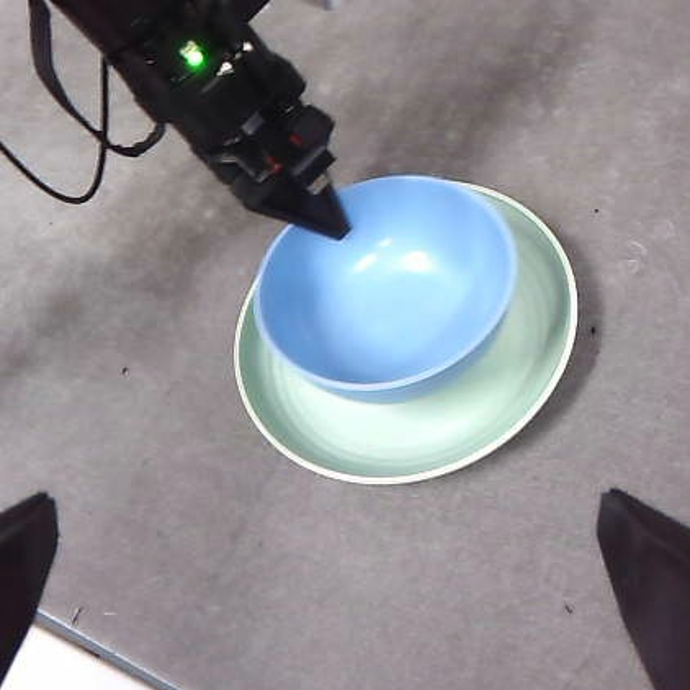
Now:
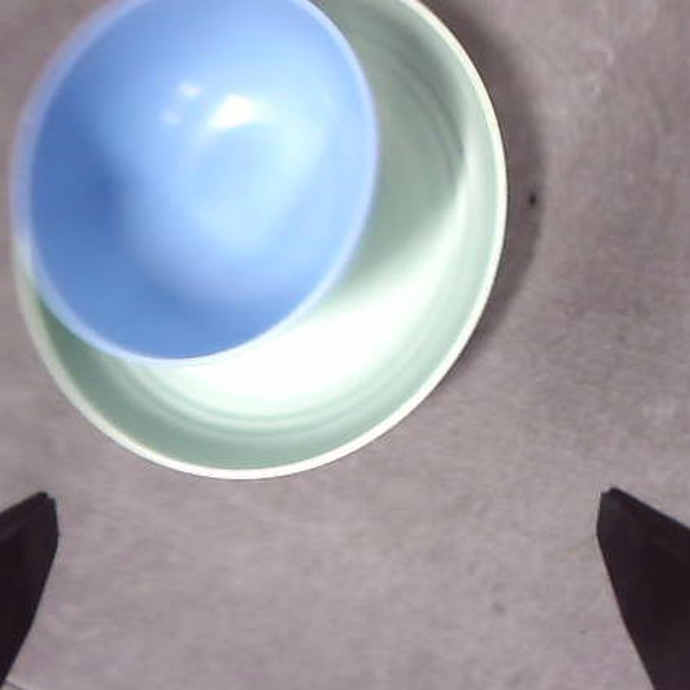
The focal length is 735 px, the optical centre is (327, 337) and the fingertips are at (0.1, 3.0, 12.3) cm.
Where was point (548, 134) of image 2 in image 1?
[603, 292]
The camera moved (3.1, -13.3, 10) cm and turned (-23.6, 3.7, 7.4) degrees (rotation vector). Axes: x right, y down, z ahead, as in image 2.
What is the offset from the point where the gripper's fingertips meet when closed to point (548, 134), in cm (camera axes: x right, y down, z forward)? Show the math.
Same point in image 1: (603, 292)
Lens distortion: small
Without the rotation = (603, 292) rotated by (23.6, -3.7, -7.4) degrees = (552, -72)
Shift in y = -72 - 134 = -206 px
Pixels from centre = -72 - 337 = -409 px
Depth = (focal length * move down - pixels from centre * move ahead) / shift = (735 * (-13.3) - (-409) * 10) / (-206) = (-9775.5 - (-4090)) / (-206) = -5685.5 / (-206) = 27.6 cm
Right of the camera = (x - centre x) * depth / focal length = (548 - 327) * 27.6 / 735 = 8.3 cm
Down from the camera = (y - centre y) * depth / focal length = (134 - 337) * 27.6 / 735 = -7.6 cm
Offset = (right, down, depth) - fingertips = (8.3, -7.6, 27.6) - (0.1, 3.0, 12.3) = (8.2, -10.6, 15.3) cm
Between the fingers? no
